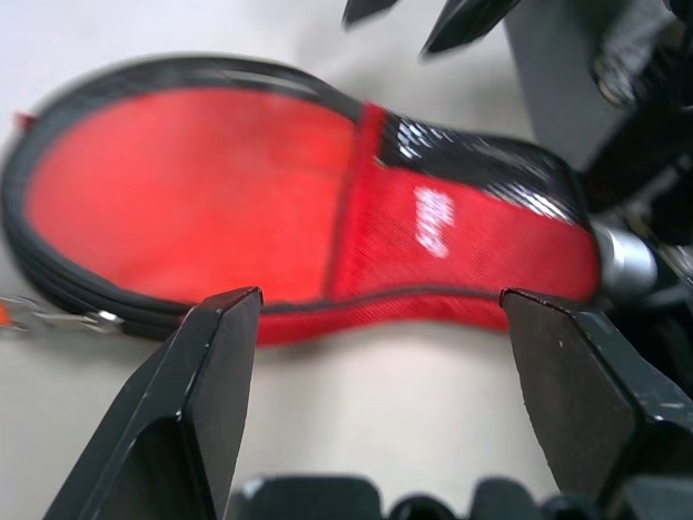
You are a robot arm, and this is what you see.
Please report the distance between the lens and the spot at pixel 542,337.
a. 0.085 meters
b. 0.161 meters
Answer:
a.
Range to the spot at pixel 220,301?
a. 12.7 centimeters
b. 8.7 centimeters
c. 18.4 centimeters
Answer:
b.
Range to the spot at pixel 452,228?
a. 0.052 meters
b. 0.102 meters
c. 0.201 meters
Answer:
c.
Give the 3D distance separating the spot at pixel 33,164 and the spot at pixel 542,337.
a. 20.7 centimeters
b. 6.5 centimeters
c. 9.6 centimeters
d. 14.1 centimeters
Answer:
a.
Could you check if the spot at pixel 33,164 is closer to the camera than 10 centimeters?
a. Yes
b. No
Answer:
b.
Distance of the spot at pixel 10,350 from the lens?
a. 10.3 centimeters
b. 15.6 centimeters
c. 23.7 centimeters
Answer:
b.
